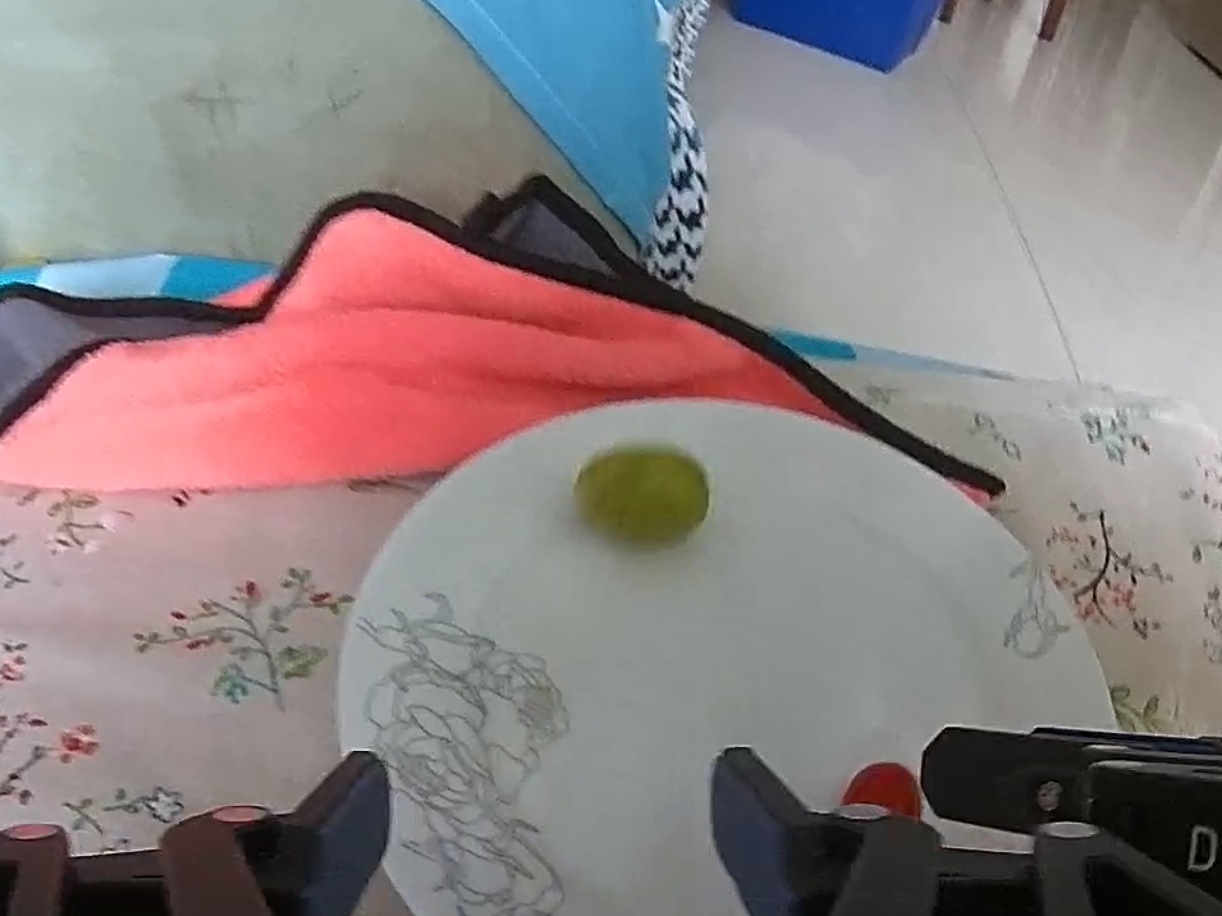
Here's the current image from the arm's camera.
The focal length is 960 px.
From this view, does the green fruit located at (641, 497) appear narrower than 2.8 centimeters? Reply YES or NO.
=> NO
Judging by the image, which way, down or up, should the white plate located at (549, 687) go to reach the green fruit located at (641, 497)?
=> up
